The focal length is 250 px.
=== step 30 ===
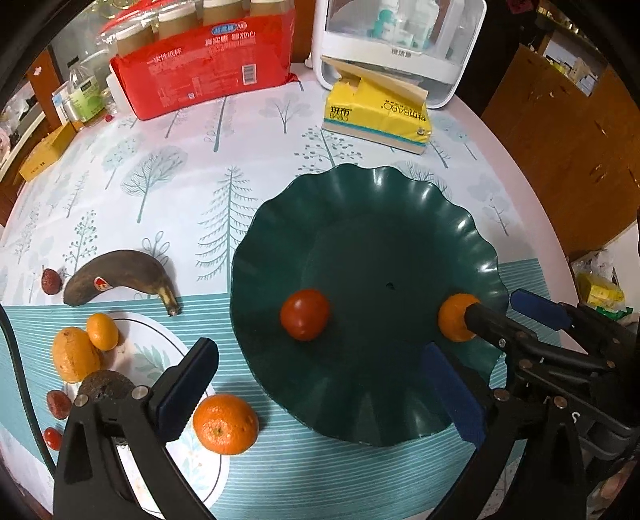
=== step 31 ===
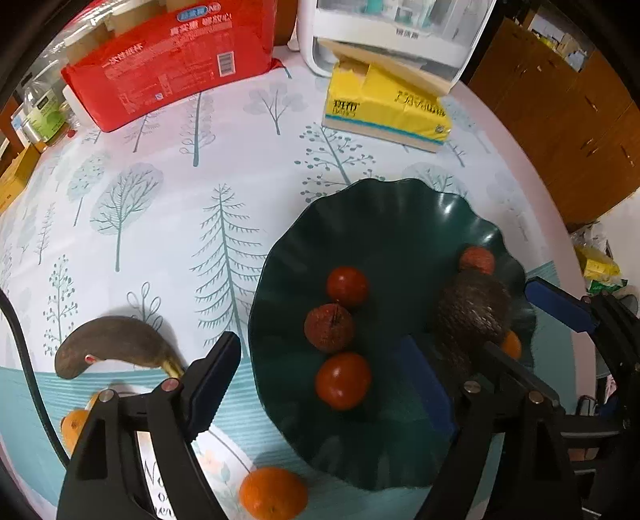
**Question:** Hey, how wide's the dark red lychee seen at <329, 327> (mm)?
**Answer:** 31

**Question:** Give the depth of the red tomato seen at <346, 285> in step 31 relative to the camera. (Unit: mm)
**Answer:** 152

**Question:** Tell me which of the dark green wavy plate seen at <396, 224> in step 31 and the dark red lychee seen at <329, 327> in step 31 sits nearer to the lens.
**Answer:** dark red lychee

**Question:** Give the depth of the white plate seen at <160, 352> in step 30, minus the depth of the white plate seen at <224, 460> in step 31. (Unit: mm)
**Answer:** 35

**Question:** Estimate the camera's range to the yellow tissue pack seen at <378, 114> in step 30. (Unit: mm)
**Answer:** 240

